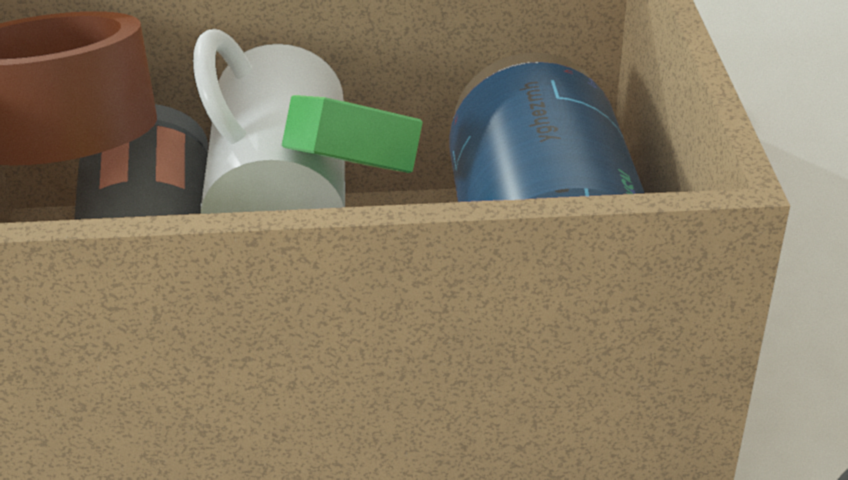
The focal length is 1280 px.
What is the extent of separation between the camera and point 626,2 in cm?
69.7

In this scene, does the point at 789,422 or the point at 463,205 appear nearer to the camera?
the point at 463,205

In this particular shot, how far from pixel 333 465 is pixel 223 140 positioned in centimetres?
17.1

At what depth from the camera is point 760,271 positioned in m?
0.49

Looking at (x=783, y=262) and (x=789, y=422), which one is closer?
(x=789, y=422)

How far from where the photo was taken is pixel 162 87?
713 millimetres

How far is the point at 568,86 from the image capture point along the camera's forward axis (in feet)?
2.05

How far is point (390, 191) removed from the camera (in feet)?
2.52

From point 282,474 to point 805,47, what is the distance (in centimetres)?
53.7

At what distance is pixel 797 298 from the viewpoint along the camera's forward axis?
27.23 inches

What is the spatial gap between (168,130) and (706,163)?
27.5 centimetres

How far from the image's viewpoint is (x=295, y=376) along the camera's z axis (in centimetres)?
51.4

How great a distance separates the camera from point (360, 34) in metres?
0.70

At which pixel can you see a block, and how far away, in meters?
(351,133), 0.572 meters

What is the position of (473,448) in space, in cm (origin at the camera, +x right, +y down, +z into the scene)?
(2.1, 8.9, 54.7)

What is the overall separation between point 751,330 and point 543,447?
103 millimetres

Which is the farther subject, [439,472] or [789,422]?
[789,422]

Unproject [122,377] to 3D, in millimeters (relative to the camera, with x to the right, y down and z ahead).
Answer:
(-120, 55, 509)
